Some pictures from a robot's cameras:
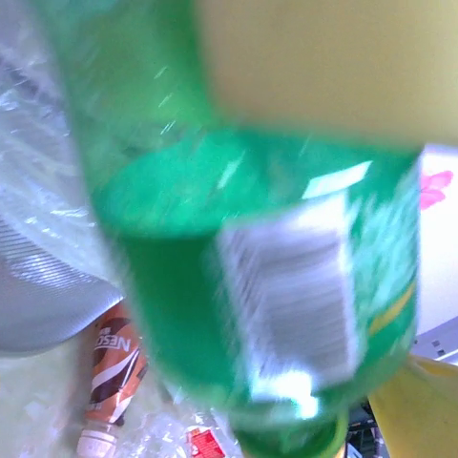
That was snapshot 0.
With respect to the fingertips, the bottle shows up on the left side of the frame.
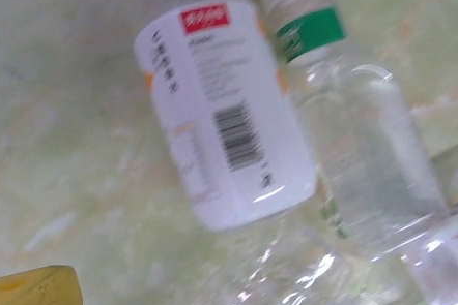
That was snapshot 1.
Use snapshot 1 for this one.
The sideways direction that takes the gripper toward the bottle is right.
